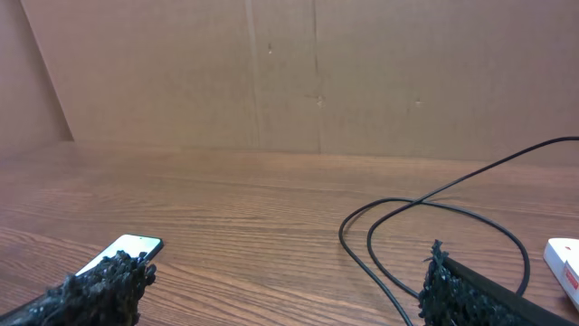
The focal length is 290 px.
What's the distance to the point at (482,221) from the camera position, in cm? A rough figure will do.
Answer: Approximately 40 centimeters.
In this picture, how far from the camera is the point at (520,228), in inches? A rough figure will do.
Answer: Approximately 15 inches.
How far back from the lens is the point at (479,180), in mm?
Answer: Approximately 491 millimeters.
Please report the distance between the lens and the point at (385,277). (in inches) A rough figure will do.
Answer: Approximately 13 inches.
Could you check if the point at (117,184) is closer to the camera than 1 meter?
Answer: Yes.
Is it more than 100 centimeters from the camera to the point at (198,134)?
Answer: No.
